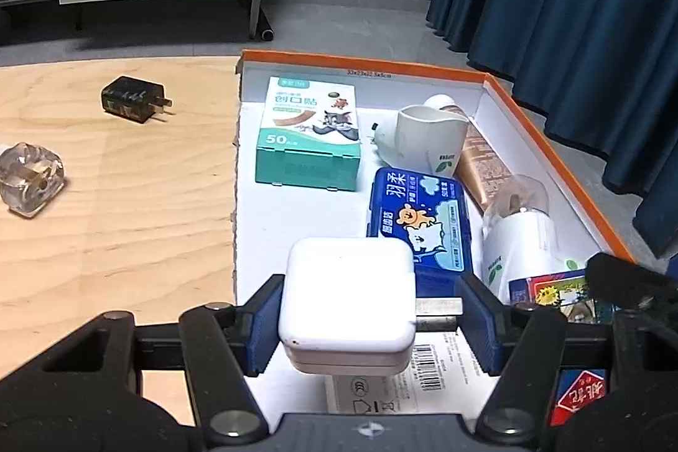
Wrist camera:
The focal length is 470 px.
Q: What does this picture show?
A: A black gripper holds a white charger above an open box of small household items on a wooden table.
Q: Estimate depth: the black plug adapter located at (134, 99).
A: about 33.8 centimeters
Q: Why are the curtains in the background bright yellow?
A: The curtains aren't yellow; they are dark blue.
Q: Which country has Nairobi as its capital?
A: Nairobi is the capital of Kenya.
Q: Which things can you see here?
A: There is a white charger in a black gripper, an open box with an orange rim, a green and white carton, a blue case with cartoon animals, white containers, a black plug, a clear object on a wooden table, and blue curtains.
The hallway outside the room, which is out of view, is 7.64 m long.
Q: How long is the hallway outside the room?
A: The hallway is 7.64 m long.
Q: Does the white charger block located at (346, 301) fit in 6 centimeters of space side to side?
A: yes
